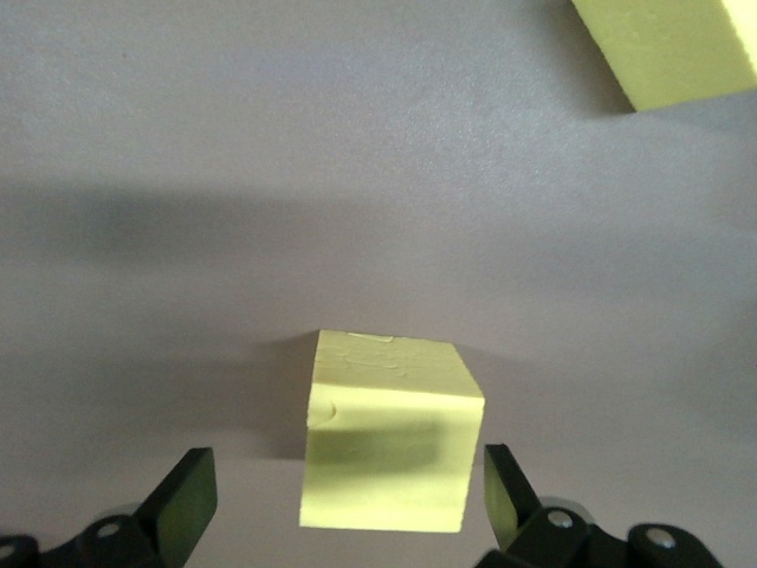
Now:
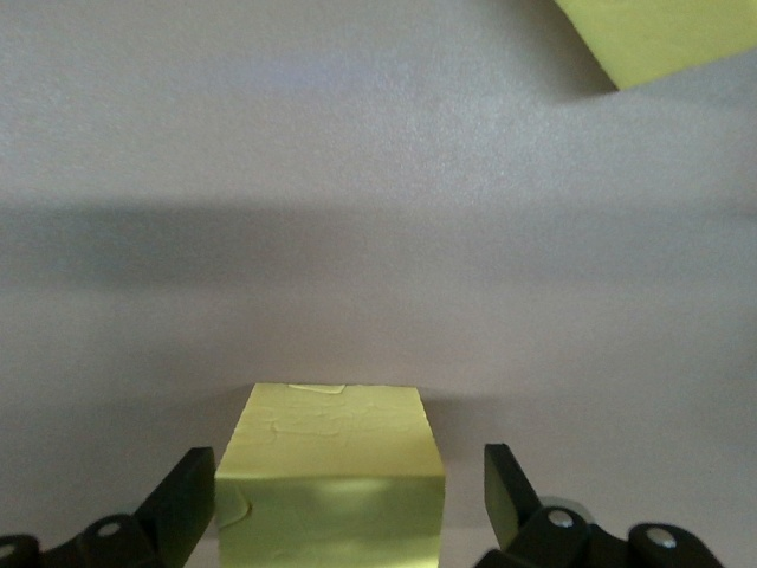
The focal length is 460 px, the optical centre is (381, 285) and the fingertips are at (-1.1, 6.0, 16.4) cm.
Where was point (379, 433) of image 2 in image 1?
[427, 370]
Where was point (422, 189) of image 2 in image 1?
[471, 180]
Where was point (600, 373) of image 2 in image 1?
[601, 344]
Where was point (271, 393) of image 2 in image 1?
[335, 337]
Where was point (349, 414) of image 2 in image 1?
[402, 356]
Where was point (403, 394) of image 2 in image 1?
[442, 346]
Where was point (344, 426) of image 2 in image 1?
[400, 363]
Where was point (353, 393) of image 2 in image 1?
[401, 342]
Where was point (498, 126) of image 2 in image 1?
[537, 133]
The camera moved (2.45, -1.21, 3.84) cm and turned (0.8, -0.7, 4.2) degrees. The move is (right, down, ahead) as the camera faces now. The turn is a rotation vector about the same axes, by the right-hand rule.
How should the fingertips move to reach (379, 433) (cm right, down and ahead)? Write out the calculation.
Match in image 1: (427, 370)
Lens distortion: small
Corrected for the turn = (427, 370) rotated by (-0.8, 0.7, -4.2) degrees = (439, 373)
Disparity in x = 439 - 379 = 60 px
Pixels from centre = 439 - 381 = 58 px
Depth = (focal length * move right - pixels from centre * move ahead) / disparity = (460 * 2.45 - 58 * 3.84) / 60 = (1127 - 222.72) / 60 = 904.28 / 60 = 15.1 cm
Right of the camera = (x - centre x) * depth / focal length = (379 - 381) * 15.1 / 460 = -0.1 cm
Down from the camera = (y - centre y) * depth / focal length = (433 - 285) * 15.1 / 460 = 4.9 cm
Offset = (right, down, depth) - fingertips = (-0.1, 4.9, 15.1) - (-1.1, 6.0, 16.4) = (1.0, -1.1, -1.3) cm
If I closed now, would that point be between the fingertips? maybe
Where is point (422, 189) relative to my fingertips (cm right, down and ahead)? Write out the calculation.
Match in image 1: (471, 180)
Lens distortion: small
Corrected for the turn = (471, 180) rotated by (-0.8, 0.7, -4.2) degrees = (469, 180)
Disparity in x = 469 - 422 = 47 px
Pixels from centre = 469 - 381 = 88 px
Depth = (focal length * move right - pixels from centre * move ahead) / disparity = (460 * 2.45 - 88 * 3.84) / 47 = (1127 - 337.92) / 47 = 789.08 / 47 = 16.8 cm
Right of the camera = (x - centre x) * depth / focal length = (422 - 381) * 16.8 / 460 = 1.5 cm
Down from the camera = (y - centre y) * depth / focal length = (189 - 285) * 16.8 / 460 = -3.5 cm
Offset = (right, down, depth) - fingertips = (1.5, -3.5, 16.8) - (-1.1, 6.0, 16.4) = (2.6, -9.5, 0.4) cm
If I closed now, would that point be between the fingertips? no
